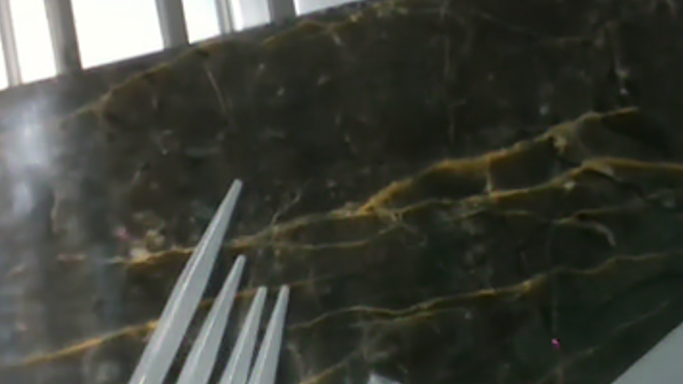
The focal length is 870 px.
Query: depth of point [224, 379]
A) 0.449 metres
B) 0.305 metres
Result: B
Query: Tell me the distance between the camera and point [122, 213].
A) 0.149 metres
B) 0.308 metres
Result: B
Query: Depth estimate for point [535, 16], please.
A) 0.075 metres
B) 0.151 metres
C) 0.037 metres
D) 0.304 metres
Result: D
